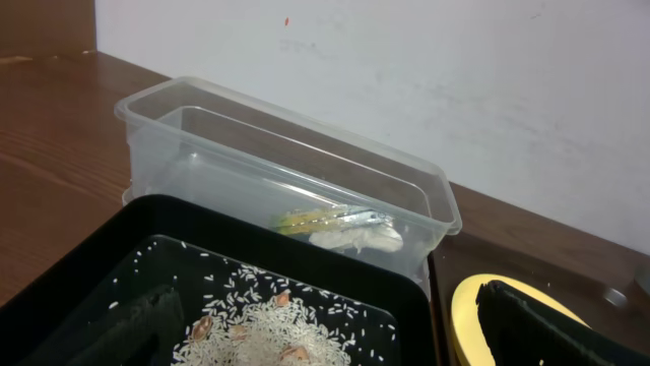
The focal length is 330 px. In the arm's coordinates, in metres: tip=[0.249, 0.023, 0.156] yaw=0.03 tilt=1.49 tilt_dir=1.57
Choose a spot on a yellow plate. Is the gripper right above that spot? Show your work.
Yellow plate: at (470, 345)
Spot straight below the gripper: below the picture
Error right in the picture: about 0.193 m
Error up in the picture: about 0.118 m
Picture right, in the arm's axes = (cos(yaw), sin(yaw)) = (cos(0.03), sin(0.03)) = (1.000, 0.030)
Picture up, in the arm's axes = (-sin(yaw), cos(yaw)) = (-0.030, 1.000)
Move = error right * picture right + error up * picture up = 0.193 * (1.000, 0.030) + 0.118 * (-0.030, 1.000) = (0.189, 0.124) m
Target = tip + move = (0.249, 0.023) + (0.189, 0.124) = (0.438, 0.147) m
Distance to move = sqrt(0.189^2 + 0.124^2) = 0.226 m
Lined up (within 0.02 m)? 0.226 >= 0.02, so no
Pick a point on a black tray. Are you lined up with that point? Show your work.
Black tray: at (66, 299)
Spot straight below the gripper: below the picture
Error right in the picture: about -0.131 m
Error up in the picture: about 0.080 m
Picture right, in the arm's axes = (cos(yaw), sin(yaw)) = (cos(0.03), sin(0.03)) = (1.000, 0.030)
Picture up, in the arm's axes = (-sin(yaw), cos(yaw)) = (-0.030, 1.000)
Move = error right * picture right + error up * picture up = -0.131 * (1.000, 0.030) + 0.080 * (-0.030, 1.000) = (-0.133, 0.076) m
Target = tip + move = (0.249, 0.023) + (-0.133, 0.076) = (0.116, 0.099) m
Distance to move = sqrt((-0.133)^2 + 0.076^2) = 0.153 m
Lined up (within 0.02 m)? 0.153 >= 0.02, so no
